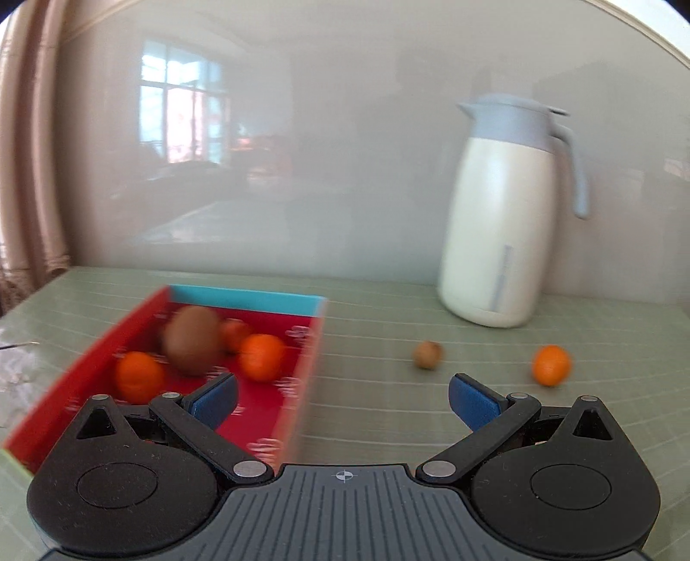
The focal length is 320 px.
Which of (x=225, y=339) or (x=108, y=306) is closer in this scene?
(x=225, y=339)

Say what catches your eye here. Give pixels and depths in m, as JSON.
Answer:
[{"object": "desk", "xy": [380, 410], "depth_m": 0.239}, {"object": "tall thermos jug", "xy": [500, 211], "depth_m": 0.297}, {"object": "kiwi", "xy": [192, 340], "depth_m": 0.240}]

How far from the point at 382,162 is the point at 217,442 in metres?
0.411

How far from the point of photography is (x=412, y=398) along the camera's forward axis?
25.1 cm

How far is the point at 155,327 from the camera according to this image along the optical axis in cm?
27.1

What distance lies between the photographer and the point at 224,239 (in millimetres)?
480

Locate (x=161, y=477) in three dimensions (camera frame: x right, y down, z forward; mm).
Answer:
(-38, 37, 51)

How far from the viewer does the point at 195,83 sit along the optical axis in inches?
14.76

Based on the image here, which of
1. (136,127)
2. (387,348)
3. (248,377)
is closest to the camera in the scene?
(248,377)

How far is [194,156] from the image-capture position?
42.7cm

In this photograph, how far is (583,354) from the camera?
295 mm

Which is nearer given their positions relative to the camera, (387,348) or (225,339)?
(225,339)

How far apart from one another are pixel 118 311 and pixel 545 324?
21.61 inches

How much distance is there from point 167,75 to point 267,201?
0.290m

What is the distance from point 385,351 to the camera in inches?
12.19

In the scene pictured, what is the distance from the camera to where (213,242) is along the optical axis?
0.483 metres

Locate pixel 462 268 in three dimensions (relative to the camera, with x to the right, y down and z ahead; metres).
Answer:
(0.132, -0.034, 0.344)

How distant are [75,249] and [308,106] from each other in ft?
1.906
